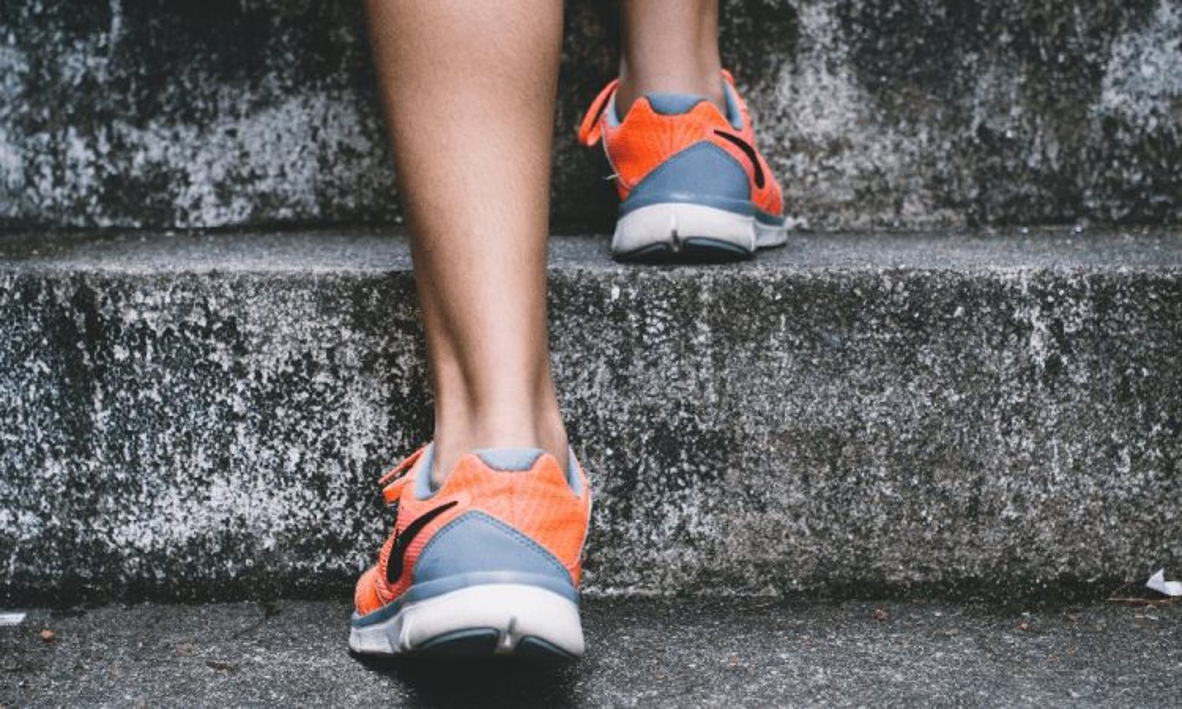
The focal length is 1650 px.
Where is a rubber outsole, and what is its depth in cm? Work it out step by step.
Pixel: (476, 626)
Opposite edges: (350, 632), (579, 621)
Size in the image = sqrt((579 - 350)^2 + (632 - 621)^2) = 229 px
Actual size: about 9.9 cm
Depth = focal length * actual size / size in the image = 1650 * 9.9 / 229 = 71.3 cm
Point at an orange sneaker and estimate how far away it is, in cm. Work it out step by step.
Pixel: (478, 560)
Opposite edges: (349, 642), (588, 487)
Size in the image = sqrt((588 - 349)^2 + (642 - 487)^2) = 285 px
Actual size: about 12.7 cm
Depth = focal length * actual size / size in the image = 1650 * 12.7 / 285 = 73.5 cm
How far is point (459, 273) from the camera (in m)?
0.770
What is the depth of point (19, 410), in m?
0.893
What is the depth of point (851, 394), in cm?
88.4
